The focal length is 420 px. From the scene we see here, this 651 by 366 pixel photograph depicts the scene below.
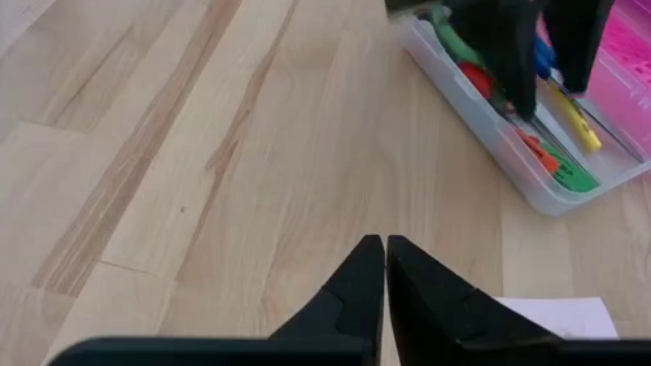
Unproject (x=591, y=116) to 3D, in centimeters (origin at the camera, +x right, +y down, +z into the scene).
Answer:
(20.9, -5.2, 31.9)

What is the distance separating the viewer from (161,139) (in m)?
0.285

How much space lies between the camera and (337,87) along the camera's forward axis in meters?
0.328

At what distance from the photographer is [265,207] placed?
10.45 inches

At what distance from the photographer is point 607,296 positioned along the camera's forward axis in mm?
255

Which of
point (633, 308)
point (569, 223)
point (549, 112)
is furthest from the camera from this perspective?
point (549, 112)

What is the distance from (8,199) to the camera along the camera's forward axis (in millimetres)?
252

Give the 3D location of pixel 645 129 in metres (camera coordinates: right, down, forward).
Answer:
(0.242, -0.041, 0.305)

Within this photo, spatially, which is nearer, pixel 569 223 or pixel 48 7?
pixel 569 223

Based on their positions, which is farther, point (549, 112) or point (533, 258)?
point (549, 112)

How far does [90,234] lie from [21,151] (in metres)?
0.079

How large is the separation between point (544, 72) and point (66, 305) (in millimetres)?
356

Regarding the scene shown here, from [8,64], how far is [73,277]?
181 mm

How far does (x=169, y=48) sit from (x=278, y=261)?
0.650ft

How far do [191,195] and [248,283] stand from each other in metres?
0.068

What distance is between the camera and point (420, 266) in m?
0.084

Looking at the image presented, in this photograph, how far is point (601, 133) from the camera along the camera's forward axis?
316 millimetres

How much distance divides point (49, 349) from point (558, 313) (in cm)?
27.2

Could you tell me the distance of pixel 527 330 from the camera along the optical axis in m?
0.059

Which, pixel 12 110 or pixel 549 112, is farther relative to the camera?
pixel 549 112

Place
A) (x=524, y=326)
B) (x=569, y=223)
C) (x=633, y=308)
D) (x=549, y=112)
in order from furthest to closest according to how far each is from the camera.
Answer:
1. (x=549, y=112)
2. (x=569, y=223)
3. (x=633, y=308)
4. (x=524, y=326)

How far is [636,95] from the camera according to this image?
305 millimetres

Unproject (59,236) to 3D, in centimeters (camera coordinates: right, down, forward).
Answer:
(-15.1, 3.0, 24.2)
